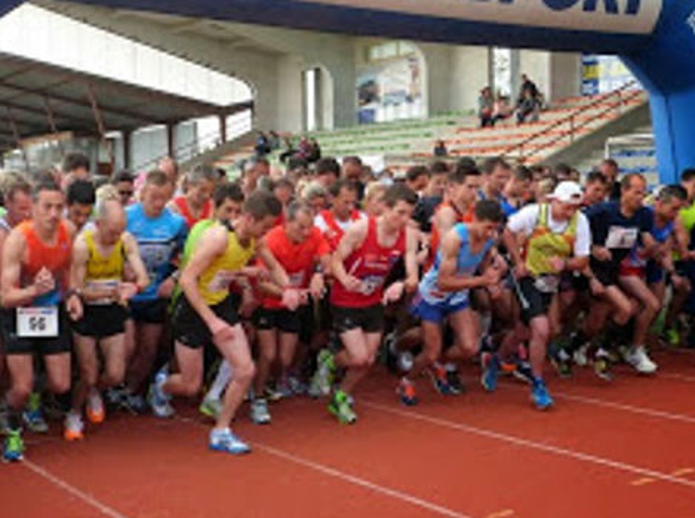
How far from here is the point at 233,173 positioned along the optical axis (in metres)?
29.9

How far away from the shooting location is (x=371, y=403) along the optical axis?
774 centimetres

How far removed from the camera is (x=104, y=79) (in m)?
32.6

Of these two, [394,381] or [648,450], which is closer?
[648,450]

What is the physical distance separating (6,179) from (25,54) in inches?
1032

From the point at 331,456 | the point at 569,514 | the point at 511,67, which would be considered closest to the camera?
the point at 569,514

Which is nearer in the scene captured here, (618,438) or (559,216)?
(618,438)

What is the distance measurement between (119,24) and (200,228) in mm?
29768

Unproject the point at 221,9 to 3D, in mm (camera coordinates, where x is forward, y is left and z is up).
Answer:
(7162, 970, 1925)

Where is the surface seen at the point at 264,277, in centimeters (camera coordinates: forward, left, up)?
(685, 61, -14)

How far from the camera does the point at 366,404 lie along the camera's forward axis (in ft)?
25.2

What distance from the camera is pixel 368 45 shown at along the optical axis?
3632 centimetres

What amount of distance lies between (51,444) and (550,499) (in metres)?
3.47

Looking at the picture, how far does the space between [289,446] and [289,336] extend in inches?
56.6

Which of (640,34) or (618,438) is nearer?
(618,438)

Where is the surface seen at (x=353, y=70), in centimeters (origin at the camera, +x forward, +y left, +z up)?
(3722, -24, 762)

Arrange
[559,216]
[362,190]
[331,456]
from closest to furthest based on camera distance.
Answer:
[331,456] → [559,216] → [362,190]

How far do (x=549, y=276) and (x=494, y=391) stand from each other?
1.16 m

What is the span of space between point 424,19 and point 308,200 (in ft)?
6.11

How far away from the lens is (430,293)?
7.47 m

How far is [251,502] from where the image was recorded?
506cm

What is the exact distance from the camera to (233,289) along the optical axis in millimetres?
7442

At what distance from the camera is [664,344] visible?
1039cm
